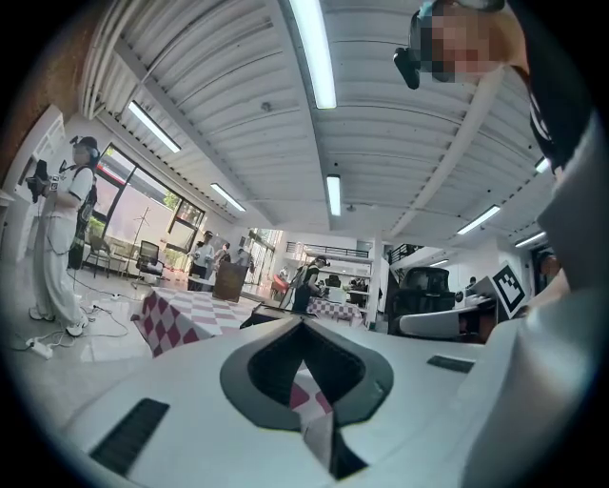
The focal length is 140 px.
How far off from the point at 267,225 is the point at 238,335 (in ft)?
15.648

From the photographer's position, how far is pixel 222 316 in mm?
485

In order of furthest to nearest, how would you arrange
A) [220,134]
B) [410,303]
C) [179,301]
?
1. [220,134]
2. [410,303]
3. [179,301]

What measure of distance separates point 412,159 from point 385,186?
2.469 feet

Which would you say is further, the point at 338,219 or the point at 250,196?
the point at 338,219

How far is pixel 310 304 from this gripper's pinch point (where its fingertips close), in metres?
2.410

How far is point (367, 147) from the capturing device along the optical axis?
1.780m

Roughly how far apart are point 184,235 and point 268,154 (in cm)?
372.6

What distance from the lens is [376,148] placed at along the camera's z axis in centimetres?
175.1

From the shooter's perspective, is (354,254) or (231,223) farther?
(231,223)

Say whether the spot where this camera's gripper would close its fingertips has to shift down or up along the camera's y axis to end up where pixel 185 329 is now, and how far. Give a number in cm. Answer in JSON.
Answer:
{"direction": "down", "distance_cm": 22.4}

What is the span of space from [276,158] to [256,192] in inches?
54.99

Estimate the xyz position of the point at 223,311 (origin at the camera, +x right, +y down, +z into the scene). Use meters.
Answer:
(-0.361, 0.301, 0.551)

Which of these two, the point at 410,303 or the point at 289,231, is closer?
the point at 410,303

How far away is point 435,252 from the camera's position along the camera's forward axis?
3884 mm

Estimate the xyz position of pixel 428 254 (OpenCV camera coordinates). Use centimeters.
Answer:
(431.7, 37.4, 409.5)

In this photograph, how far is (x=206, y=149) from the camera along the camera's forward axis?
6.733 feet

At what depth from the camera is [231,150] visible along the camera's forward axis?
7.306 ft

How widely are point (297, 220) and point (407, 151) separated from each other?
347.4cm

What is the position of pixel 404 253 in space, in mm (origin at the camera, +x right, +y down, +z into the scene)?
(3892, 380, 4932)

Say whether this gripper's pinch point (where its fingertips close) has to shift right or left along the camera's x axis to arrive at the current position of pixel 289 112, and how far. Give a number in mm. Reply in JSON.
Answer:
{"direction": "left", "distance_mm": 205}

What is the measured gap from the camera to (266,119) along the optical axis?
161.0 centimetres

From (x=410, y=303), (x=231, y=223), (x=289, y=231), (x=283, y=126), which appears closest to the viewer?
(x=410, y=303)

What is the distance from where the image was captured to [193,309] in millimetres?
450

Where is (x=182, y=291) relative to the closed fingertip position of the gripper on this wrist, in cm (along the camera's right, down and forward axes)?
(-67.2, 20.6, 50.7)

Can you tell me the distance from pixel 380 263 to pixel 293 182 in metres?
3.167

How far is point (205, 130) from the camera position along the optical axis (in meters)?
1.765
